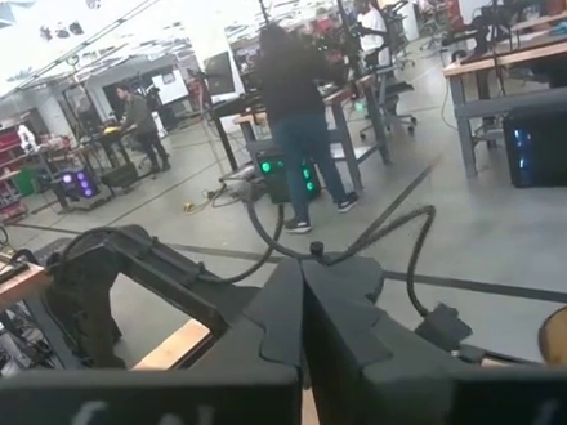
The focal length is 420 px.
[request] Does point <253, 316> or point <370, 137> sit farther from the camera?
[reply] Point <370, 137>.
[request] What's the distance from my viewpoint to point <179, 189>? Report lengths in m.
[reply] About 5.36 m.
[request] what's the real distance point <409, 343> to point <47, 104>
Report lengths in m.
[reply] About 6.24 m.
[request] How far away from the viewer does point <409, 343> sit? Report lengths in m.
[reply] About 0.07 m.
[request] What depth does the camera see point <370, 106> at? Report lengths in m.
[reply] About 4.00 m.
[request] How far does point <251, 166> lie from the point of view of this shot? Report lengths in m.
[reply] About 4.65 m.
[request] what depth is point <47, 104> at
Report lengths in m.
[reply] About 5.28 m.
